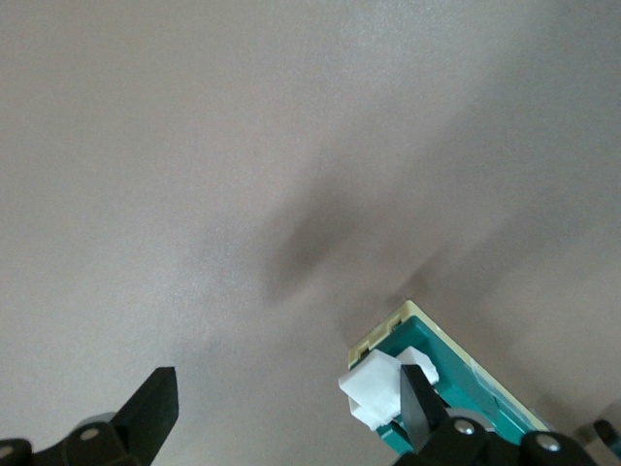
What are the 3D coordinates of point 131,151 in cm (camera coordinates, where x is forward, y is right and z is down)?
(18.7, -9.1, -4.1)

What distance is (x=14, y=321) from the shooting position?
0.22 metres

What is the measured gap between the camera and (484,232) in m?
0.17

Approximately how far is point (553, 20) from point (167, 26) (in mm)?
166

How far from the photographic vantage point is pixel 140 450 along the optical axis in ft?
0.38

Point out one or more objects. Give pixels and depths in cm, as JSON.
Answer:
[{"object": "white lever", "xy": [374, 389], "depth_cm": 15.4}]

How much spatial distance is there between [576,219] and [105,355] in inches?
10.24

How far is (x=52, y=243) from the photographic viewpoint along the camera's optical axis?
206 millimetres

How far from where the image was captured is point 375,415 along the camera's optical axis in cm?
15.7

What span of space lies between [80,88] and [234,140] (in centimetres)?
8.2

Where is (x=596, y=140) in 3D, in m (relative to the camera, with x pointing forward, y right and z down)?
(0.160, 0.122, -0.040)

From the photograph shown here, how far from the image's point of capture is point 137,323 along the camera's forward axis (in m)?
0.21

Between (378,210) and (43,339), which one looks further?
(43,339)

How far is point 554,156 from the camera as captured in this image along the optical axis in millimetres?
163

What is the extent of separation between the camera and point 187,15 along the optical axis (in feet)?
0.55

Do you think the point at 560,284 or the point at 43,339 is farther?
the point at 43,339

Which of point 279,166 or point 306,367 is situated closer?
point 279,166

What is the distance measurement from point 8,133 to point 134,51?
3.29 inches
